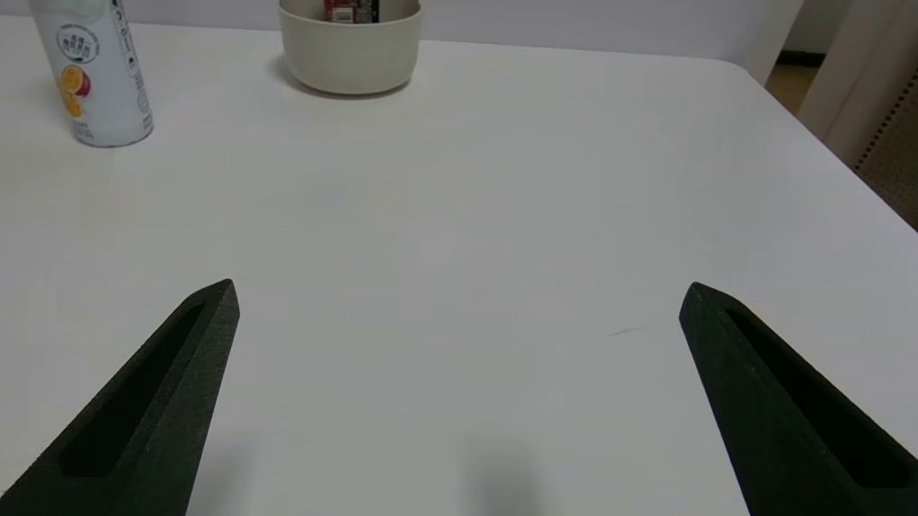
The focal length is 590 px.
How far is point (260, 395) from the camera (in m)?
0.236
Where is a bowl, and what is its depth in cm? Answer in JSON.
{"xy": [350, 56], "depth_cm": 43.4}
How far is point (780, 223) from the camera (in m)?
0.370
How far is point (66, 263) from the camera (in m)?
0.293
